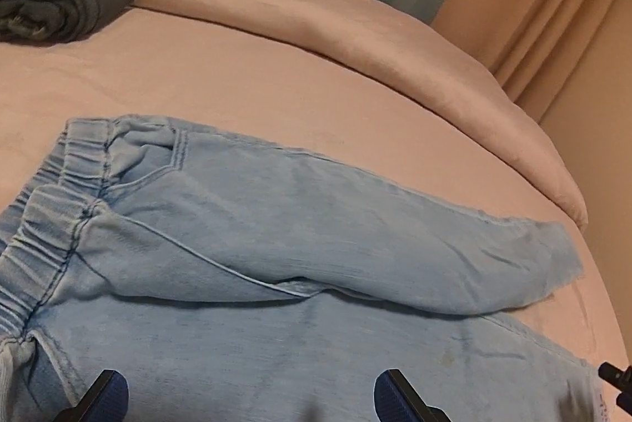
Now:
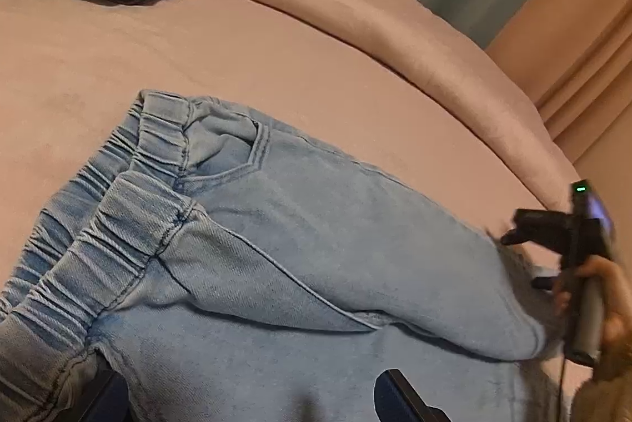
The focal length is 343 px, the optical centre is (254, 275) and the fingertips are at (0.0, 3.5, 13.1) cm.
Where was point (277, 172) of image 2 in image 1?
[197, 169]
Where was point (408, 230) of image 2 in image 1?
[336, 200]
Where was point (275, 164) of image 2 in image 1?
[195, 163]
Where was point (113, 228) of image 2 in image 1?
[35, 232]
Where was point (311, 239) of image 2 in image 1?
[224, 222]
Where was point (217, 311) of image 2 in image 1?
[134, 294]
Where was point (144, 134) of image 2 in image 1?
[69, 157]
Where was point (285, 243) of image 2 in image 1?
[194, 227]
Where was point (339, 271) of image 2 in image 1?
[253, 245]
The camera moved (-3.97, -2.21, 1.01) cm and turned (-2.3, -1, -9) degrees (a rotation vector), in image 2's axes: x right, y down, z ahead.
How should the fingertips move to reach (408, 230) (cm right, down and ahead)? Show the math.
Same point in image 1: (336, 200)
Lens distortion: too large to triangulate
Estimated depth ≈ 23.2 cm
Right of the camera ≈ 11.3 cm
Down from the camera ≈ -3.3 cm
Offset = (right, down, depth) - fingertips = (11.3, -3.3, 23.2) - (0.0, 3.5, 13.1) = (11.3, -6.8, 10.1) cm
Between the fingers? no
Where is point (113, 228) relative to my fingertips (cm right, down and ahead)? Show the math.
Same point in image 1: (35, 232)
Lens distortion: too large to triangulate
Estimated depth ≈ 13.1 cm
Right of the camera ≈ -5.7 cm
Down from the camera ≈ -1.9 cm
Offset = (right, down, depth) - fingertips = (-5.7, -1.9, 13.1) - (0.0, 3.5, 13.1) = (-5.7, -5.4, 0.0) cm
Between the fingers? no
